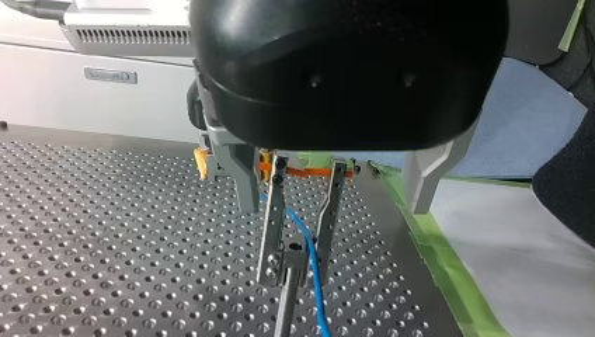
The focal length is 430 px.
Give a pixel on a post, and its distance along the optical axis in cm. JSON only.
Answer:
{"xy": [285, 313], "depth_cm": 20.5}

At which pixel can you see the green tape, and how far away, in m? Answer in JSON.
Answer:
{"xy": [437, 253], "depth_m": 0.450}

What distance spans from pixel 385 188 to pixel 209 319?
34.3 centimetres

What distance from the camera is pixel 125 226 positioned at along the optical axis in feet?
1.34

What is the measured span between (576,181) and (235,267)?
547mm

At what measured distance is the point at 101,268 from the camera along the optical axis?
34.8 cm

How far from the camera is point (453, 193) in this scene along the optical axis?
623 millimetres

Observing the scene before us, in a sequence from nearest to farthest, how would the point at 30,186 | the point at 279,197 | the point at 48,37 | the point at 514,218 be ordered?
1. the point at 279,197
2. the point at 30,186
3. the point at 514,218
4. the point at 48,37

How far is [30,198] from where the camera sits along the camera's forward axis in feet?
1.43

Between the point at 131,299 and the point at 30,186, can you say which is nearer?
the point at 131,299

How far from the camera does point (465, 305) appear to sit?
14.77 inches

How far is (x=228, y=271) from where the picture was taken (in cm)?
36.8

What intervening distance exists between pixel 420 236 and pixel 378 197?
95 mm

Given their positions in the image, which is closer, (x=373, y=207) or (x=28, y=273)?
(x=28, y=273)

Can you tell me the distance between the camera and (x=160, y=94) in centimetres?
103.7

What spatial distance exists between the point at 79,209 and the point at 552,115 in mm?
831

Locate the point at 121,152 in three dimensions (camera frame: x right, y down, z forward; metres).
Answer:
(-0.241, -0.039, 0.569)

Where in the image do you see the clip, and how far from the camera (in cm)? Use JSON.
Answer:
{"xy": [295, 253], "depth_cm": 19.2}

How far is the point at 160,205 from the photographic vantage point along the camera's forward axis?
0.45 metres

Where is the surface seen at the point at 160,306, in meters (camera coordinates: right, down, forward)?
(-0.106, 0.093, 0.319)
